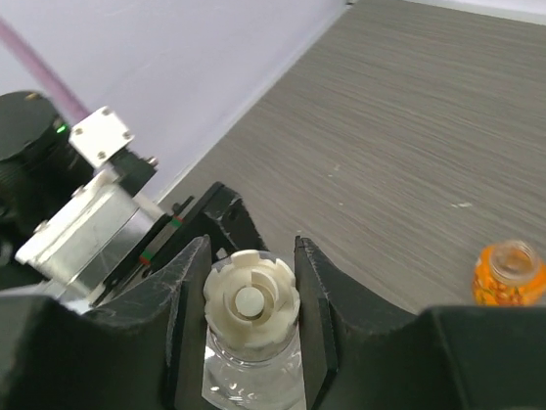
### Determine whether the cream-white cap at pixel (250, 299) or the orange bottle at pixel (509, 272) is closer to the camera.
the cream-white cap

### How far are the orange bottle at pixel (509, 272) and the cream-white cap at pixel (250, 299) from each other? Round it. Don't use digits.
thirteen inches

### how far away is pixel (13, 283) from the camera in this shot
Round it. Don't use digits.
ten inches

### I need to know: is pixel (517, 215) over 10 inches from the camera? Yes or no?
yes

### the camera and pixel (404, 24) more than 10 inches apart? Yes or no?
yes

### Would pixel (431, 187) be more than 46 inches from the camera in this shot? Yes or no?
no

